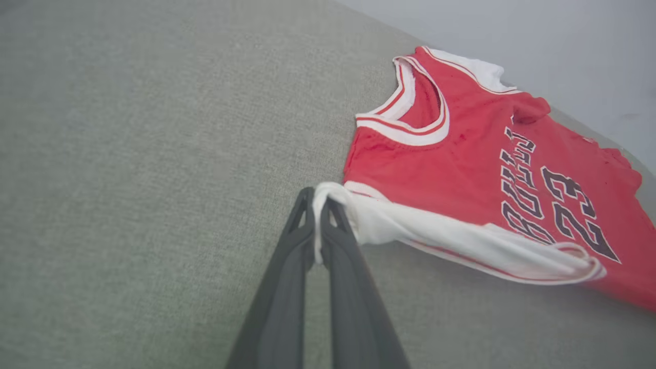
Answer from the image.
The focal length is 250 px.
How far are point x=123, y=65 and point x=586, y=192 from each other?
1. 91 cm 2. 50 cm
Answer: 2
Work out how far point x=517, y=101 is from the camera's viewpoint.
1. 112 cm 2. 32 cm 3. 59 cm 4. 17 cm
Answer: 2
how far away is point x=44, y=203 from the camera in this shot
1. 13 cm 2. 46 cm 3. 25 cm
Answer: 1
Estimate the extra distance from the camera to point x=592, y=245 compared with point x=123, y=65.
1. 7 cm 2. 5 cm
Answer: 2
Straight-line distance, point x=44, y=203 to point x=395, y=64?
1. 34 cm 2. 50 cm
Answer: 1
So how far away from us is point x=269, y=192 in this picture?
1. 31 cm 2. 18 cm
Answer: 2
